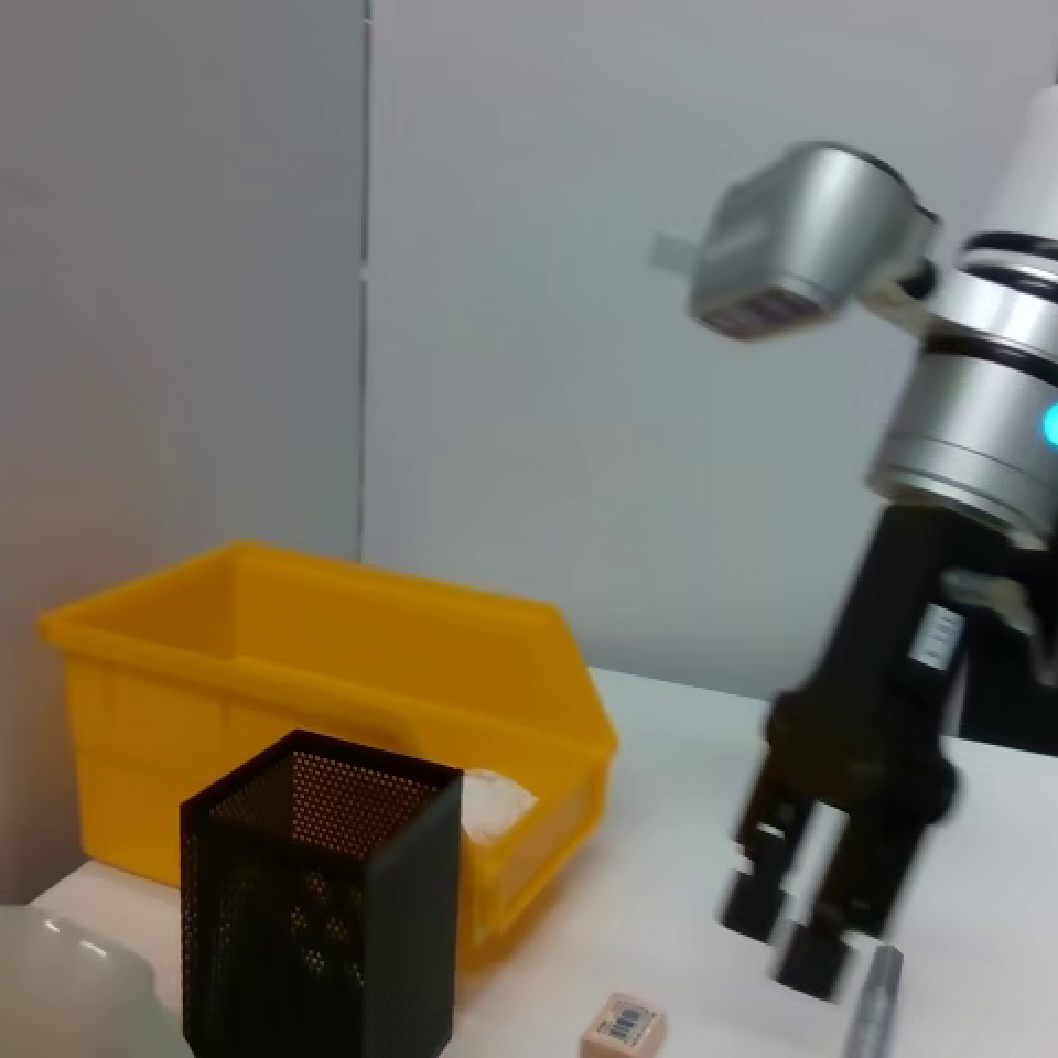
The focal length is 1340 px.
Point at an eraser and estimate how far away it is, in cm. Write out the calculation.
Position in the image: (622, 1021)
Opposite edges: (589, 1026), (664, 1026)
Apparent size = 664 − 589 = 75 px
True size ≈ 2.8 cm
Depth = focal length × true size ÷ apparent size = 1340 × 2.8 ÷ 75 = 50.0 cm
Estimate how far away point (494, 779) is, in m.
0.617
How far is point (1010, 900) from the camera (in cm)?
61.6
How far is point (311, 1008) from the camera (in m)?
0.437
